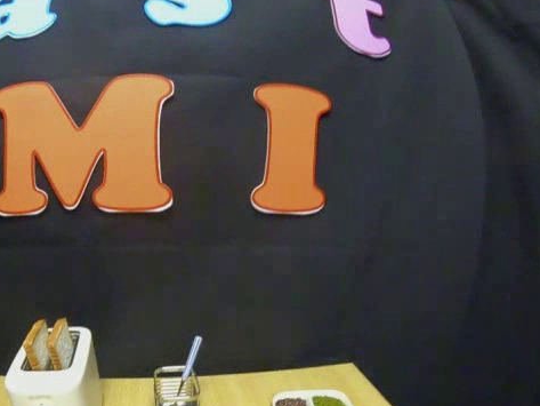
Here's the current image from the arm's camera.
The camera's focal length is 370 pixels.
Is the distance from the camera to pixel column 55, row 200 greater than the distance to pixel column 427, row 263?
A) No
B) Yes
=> A
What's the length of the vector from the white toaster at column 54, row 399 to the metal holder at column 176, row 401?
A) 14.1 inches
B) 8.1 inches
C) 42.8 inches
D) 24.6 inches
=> B
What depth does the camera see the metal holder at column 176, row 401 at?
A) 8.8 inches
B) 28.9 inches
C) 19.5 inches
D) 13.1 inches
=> C
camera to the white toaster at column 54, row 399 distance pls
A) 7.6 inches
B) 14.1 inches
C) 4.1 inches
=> B
